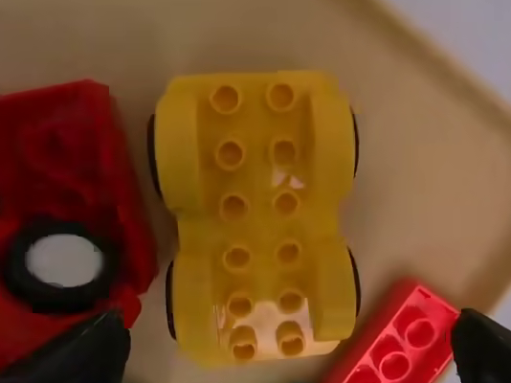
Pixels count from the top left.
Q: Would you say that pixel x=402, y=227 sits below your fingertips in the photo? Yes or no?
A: no
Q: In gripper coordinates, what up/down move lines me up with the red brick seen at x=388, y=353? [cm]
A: 4.6 centimeters down
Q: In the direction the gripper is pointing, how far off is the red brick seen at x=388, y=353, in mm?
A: 32 millimeters
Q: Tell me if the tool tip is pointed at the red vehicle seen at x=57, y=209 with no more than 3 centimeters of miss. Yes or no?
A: no
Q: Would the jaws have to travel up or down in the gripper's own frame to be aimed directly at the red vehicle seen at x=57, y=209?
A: up
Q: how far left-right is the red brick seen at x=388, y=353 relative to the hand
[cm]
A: 4.0 centimeters to the right
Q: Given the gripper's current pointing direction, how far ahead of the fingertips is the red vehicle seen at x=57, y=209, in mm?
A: 27 millimeters
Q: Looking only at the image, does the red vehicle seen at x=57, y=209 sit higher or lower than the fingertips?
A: higher
